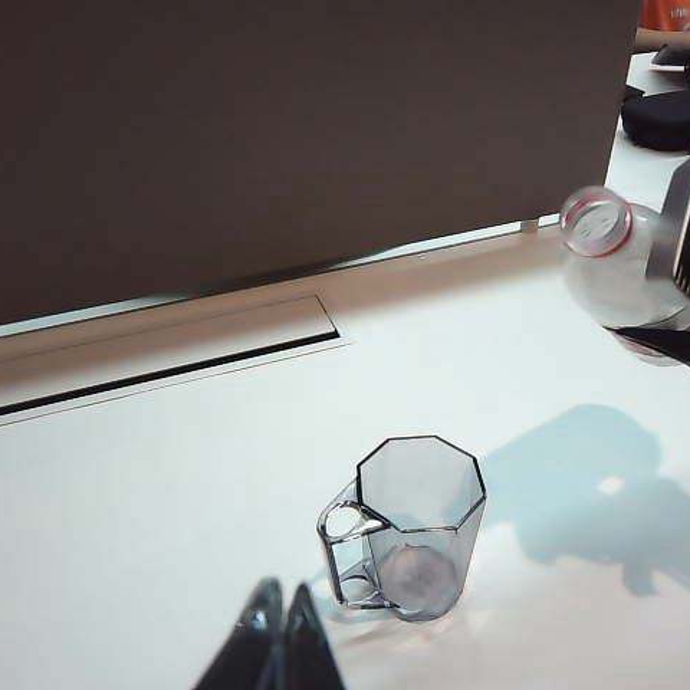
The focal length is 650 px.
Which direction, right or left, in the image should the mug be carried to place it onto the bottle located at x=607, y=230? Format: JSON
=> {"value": "right"}
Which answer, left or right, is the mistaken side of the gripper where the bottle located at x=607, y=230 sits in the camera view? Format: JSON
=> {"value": "left"}
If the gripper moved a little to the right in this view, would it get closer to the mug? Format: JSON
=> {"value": "yes"}
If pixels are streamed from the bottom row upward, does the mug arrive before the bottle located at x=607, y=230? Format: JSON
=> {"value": "yes"}
